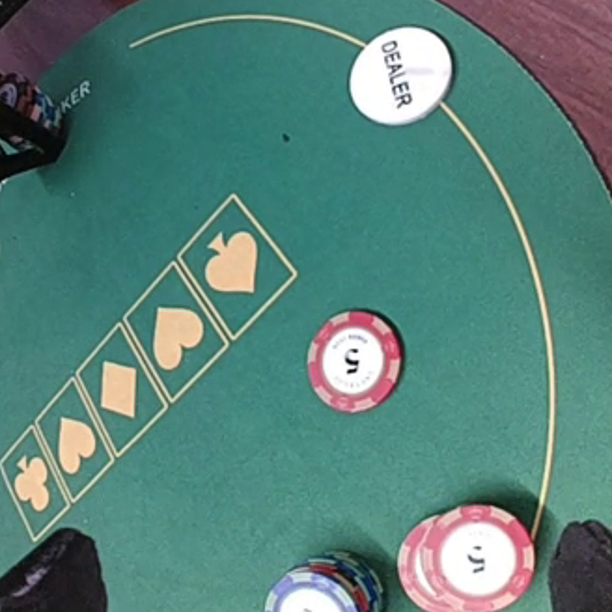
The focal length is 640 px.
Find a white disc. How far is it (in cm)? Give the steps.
Location: (402, 75)
Opposite edges: (365, 112), (439, 38)
Size in pixels = sqrt((439 - 365)**2 + (112 - 38)**2) = 105 px
Real size ~ 4.6 cm
Distance from the camera = focal length * real size / size in pixels = 640 * 4.6 / 105 = 28.0 cm
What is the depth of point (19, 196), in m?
0.39
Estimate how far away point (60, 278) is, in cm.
34.5
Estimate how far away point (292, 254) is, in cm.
27.5
